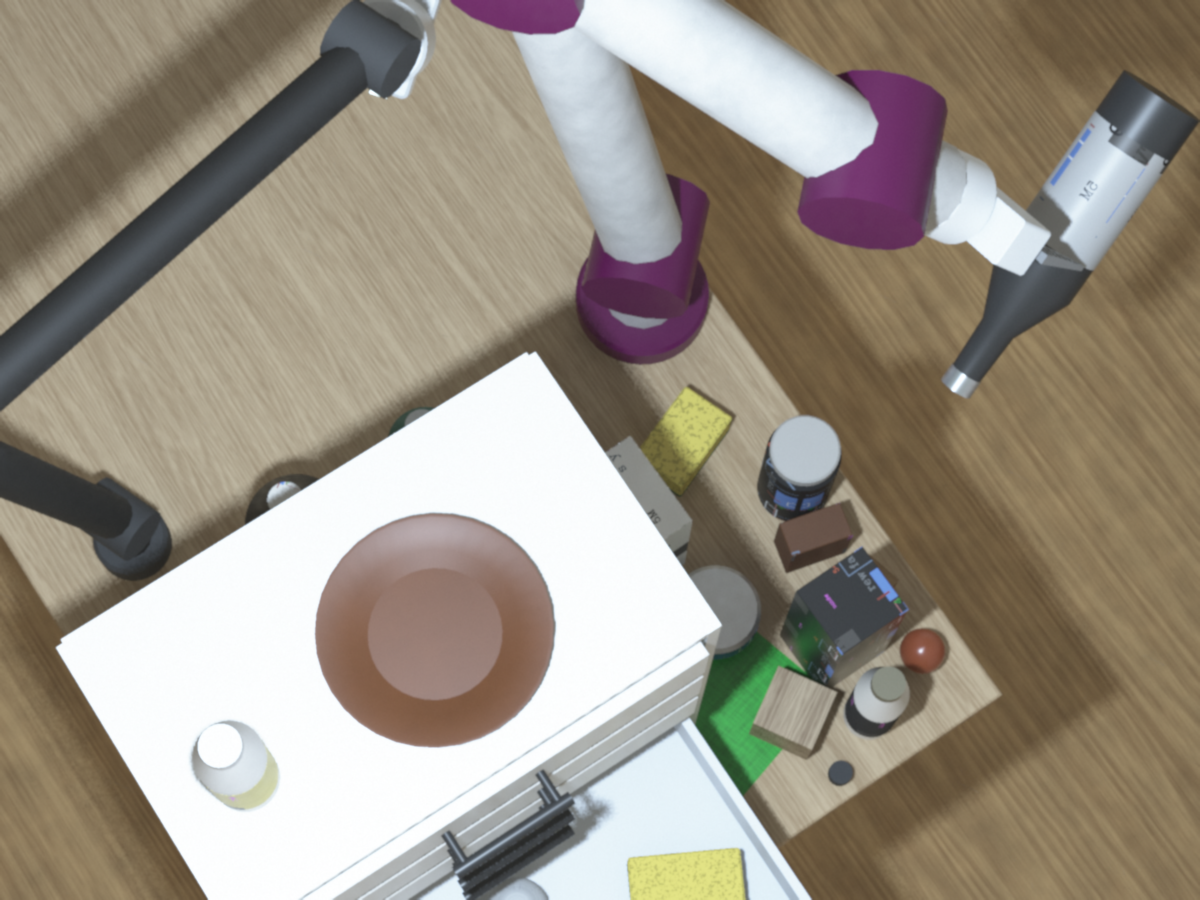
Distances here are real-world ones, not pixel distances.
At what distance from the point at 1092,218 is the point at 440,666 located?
0.659 m

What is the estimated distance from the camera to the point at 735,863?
2197 millimetres

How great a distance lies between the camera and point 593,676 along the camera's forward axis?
6.276ft

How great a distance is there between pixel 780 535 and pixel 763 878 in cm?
33.1

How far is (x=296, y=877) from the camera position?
73.57 inches

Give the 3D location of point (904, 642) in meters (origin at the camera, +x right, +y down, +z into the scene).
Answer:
(0.285, 0.180, 2.362)

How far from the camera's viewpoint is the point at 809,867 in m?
3.242

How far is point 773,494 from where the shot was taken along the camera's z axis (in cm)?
235.9

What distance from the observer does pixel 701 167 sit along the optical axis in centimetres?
350.9

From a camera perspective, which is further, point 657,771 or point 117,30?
point 117,30

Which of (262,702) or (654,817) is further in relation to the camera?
(654,817)

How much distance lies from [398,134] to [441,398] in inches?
11.09

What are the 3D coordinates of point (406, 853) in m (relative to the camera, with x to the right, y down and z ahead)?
(-0.146, 0.304, 1.902)

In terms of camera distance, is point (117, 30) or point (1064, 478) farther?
point (1064, 478)

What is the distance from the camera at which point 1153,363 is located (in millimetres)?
3436

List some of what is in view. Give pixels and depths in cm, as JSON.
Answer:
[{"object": "plate", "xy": [433, 630], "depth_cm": 191.7}, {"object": "box", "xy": [842, 619], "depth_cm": 220.6}]

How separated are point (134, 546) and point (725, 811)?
589mm

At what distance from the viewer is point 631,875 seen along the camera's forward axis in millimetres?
2193
